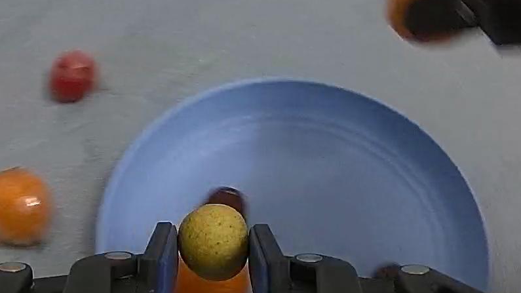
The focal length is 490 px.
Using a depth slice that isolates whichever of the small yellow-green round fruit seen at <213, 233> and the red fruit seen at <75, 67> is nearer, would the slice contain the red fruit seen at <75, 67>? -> No.
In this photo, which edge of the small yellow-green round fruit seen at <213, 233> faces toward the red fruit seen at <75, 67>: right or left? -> Left.
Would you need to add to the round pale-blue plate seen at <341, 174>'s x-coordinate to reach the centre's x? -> No.
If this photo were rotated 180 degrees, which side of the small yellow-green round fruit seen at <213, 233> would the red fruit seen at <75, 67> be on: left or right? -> Right.
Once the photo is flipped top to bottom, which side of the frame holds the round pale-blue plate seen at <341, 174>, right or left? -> Right.
